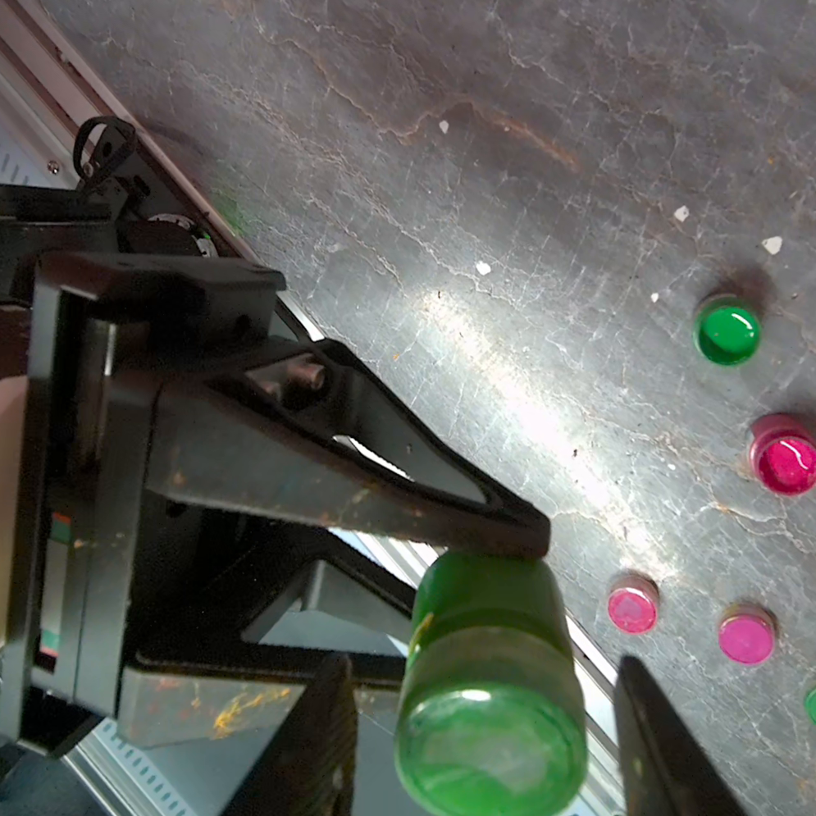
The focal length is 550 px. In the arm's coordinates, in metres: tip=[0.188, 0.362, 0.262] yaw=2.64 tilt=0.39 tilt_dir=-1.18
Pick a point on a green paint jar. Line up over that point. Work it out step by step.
Green paint jar: pixel (490, 736)
Going straight down, the gripper lands at: (491, 695)
Gap right in the image ~ 0.001 m
Gap up in the image ~ -0.003 m
Image right, in the arm's axes = (cos(yaw), sin(yaw)) = (cos(2.64), sin(2.64)) = (-0.877, 0.481)
Image up, in the arm's axes = (-sin(yaw), cos(yaw)) = (-0.481, -0.877)
Move = gap right * image right + gap up * image up = 0.001 * (-0.877, 0.481) + (-0.003) * (-0.481, -0.877) = (0.001, 0.003) m
New position = tip + move = (0.188, 0.362) + (0.001, 0.003) = (0.189, 0.365) m
Distance to move = sqrt(0.001**2 + 0.003**2) = 0.003 m
Lined up before the move (within 0.02 m)? 0.003 < 0.02, so yes
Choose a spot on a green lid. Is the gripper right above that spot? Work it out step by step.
Green lid: pixel (724, 320)
Going straight down, the gripper lands at: (491, 695)
Gap right in the image ~ 0.051 m
Gap up in the image ~ 0.037 m
Image right, in the arm's axes = (cos(yaw), sin(yaw)) = (cos(2.64), sin(2.64)) = (-0.877, 0.481)
Image up, in the arm's axes = (-sin(yaw), cos(yaw)) = (-0.481, -0.877)
Move = gap right * image right + gap up * image up = 0.051 * (-0.877, 0.481) + 0.037 * (-0.481, -0.877) = (-0.063, -0.008) m
New position = tip + move = (0.188, 0.362) + (-0.063, -0.008) = (0.125, 0.354) m
Distance to move = sqrt((-0.063)**2 + (-0.008)**2) = 0.064 m
Lined up (within 0.02 m)? 0.064 >= 0.02, so no
